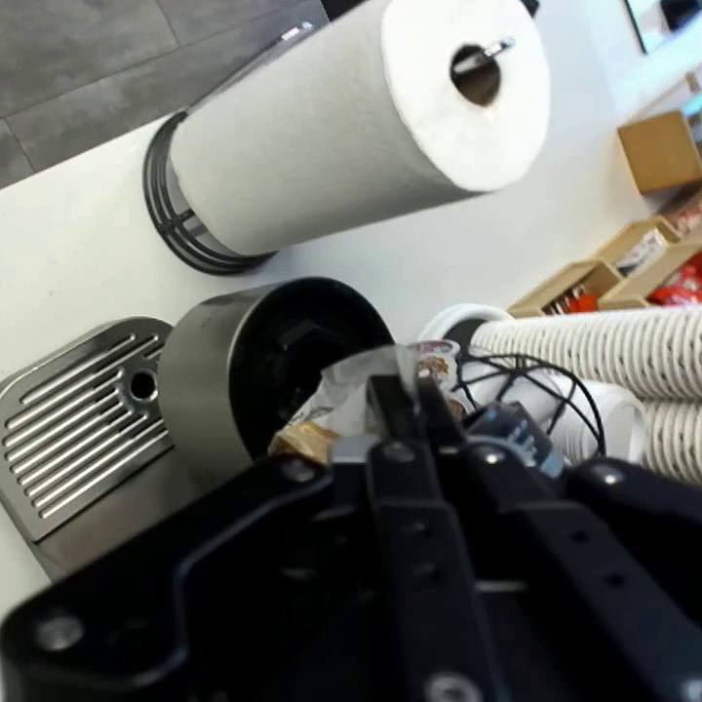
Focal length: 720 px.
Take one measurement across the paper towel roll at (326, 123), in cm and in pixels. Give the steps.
Actual size: about 30.9 cm
Edge pixels: (174, 166), (546, 63)
Size in pixels = sqrt((546 - 174)^2 + (166 - 63)^2) = 386 px
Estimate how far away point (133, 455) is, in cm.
60.3
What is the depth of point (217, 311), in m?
0.41
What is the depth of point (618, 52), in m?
1.10
